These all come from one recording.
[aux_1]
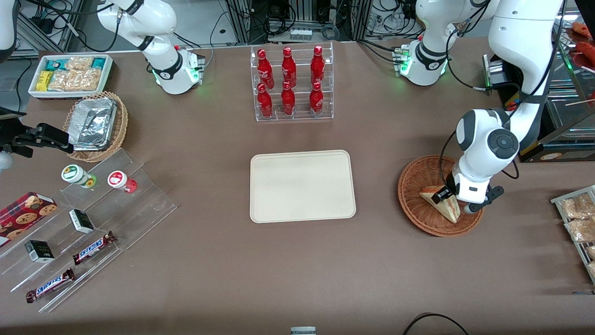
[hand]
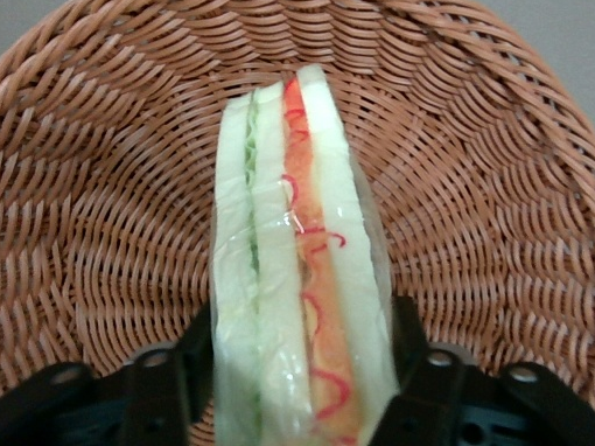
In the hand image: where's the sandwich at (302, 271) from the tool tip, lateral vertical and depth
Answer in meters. left 0.001; up 0.030; back 0.030
